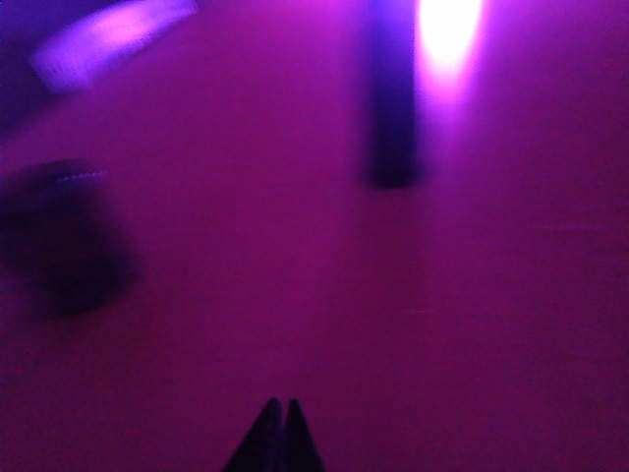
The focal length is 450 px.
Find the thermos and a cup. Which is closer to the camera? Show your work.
Thermos: pixel (393, 109), depth ≈ 38.9 cm
Cup: pixel (59, 241), depth ≈ 32.7 cm
Depths: 32.7 < 38.9
Answer: cup
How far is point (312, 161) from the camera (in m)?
0.495
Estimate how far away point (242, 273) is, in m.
0.373
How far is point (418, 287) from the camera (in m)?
0.328
